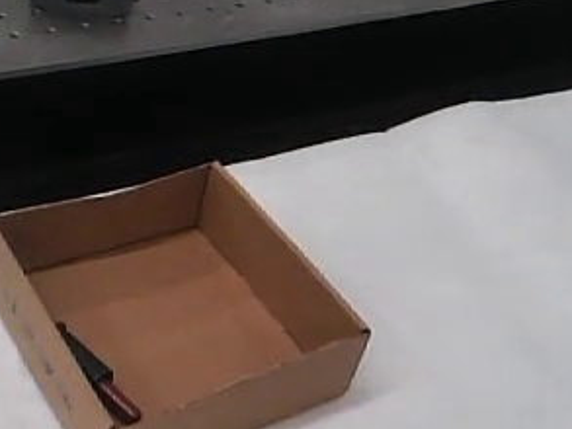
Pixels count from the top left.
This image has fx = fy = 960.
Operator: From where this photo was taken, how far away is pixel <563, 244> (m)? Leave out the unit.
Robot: 0.652
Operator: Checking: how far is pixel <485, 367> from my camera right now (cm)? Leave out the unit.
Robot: 55.1
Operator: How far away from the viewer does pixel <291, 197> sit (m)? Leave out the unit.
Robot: 0.629
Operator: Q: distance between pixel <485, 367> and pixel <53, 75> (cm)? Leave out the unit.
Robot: 30.8
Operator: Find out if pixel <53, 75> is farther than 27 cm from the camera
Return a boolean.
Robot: true
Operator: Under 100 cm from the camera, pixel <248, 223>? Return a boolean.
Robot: true
